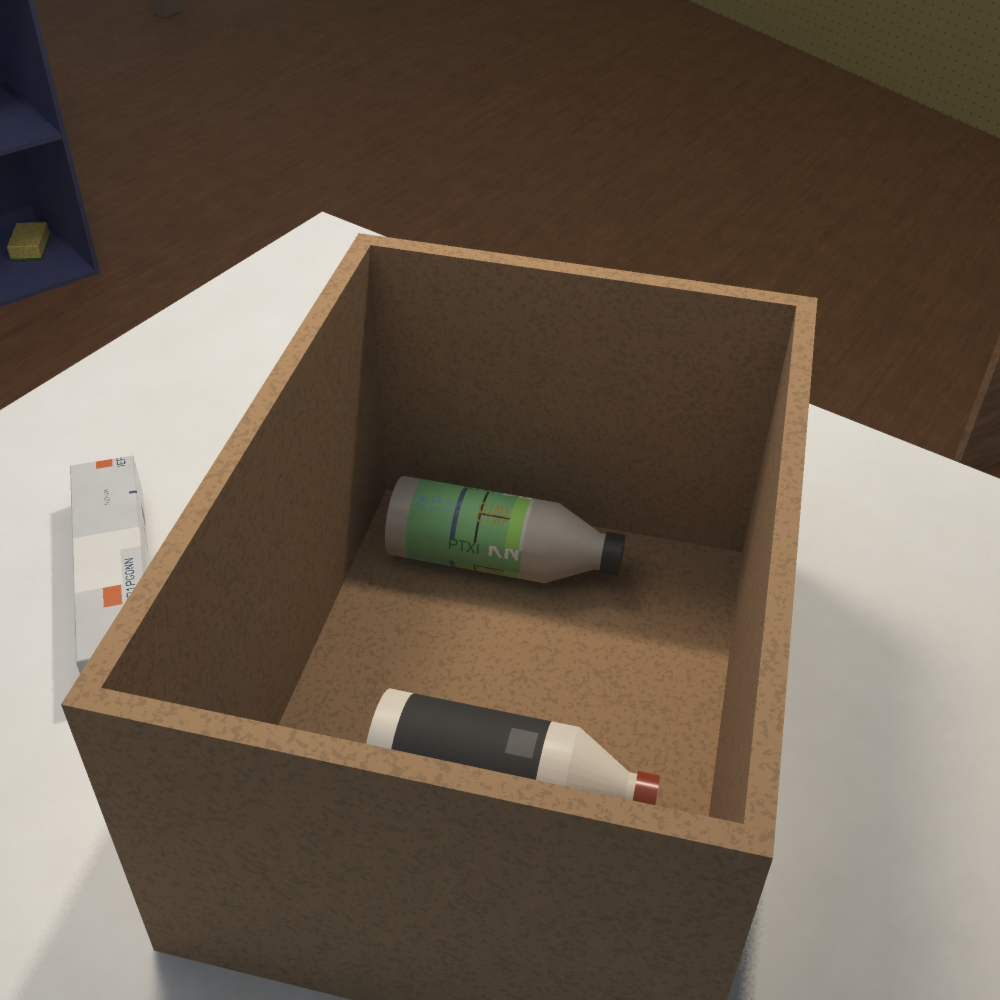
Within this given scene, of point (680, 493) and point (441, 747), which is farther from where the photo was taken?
point (680, 493)

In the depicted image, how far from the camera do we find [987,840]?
0.718 meters

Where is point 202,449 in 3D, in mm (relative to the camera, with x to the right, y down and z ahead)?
(-240, -41, 968)

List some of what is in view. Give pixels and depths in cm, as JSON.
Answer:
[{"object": "bottle", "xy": [495, 533], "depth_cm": 82.8}]

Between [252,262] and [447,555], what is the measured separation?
47.5 cm

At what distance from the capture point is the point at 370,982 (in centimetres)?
62.1

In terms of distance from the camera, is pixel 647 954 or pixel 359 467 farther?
pixel 359 467

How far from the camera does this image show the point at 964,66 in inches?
124.67

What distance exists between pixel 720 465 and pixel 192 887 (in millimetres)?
447

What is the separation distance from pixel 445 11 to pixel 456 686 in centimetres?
338.5

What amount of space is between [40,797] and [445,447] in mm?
362

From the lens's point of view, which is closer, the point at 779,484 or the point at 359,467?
the point at 779,484

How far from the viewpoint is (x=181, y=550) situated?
0.577 meters

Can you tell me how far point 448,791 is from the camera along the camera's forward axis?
48.4 cm

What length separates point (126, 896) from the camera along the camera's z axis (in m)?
0.682

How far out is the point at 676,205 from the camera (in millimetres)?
2880

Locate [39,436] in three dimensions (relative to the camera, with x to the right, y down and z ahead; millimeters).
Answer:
(-375, -52, 976)

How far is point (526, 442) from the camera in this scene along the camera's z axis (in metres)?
0.866
